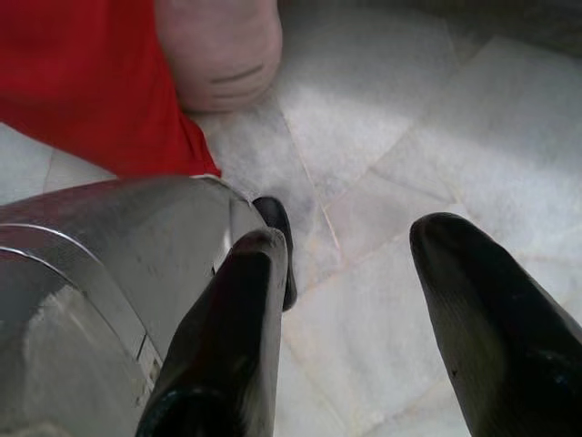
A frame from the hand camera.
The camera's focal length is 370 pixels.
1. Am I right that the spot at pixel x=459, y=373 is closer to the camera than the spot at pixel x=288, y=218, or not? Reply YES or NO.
YES
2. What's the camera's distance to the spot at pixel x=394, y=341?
0.607 meters
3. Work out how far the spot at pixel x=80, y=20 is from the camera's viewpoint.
0.264 meters
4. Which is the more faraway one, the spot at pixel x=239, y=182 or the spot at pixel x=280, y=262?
the spot at pixel x=239, y=182
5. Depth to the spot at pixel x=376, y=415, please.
0.638 meters
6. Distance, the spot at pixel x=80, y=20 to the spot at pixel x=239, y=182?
0.358 meters
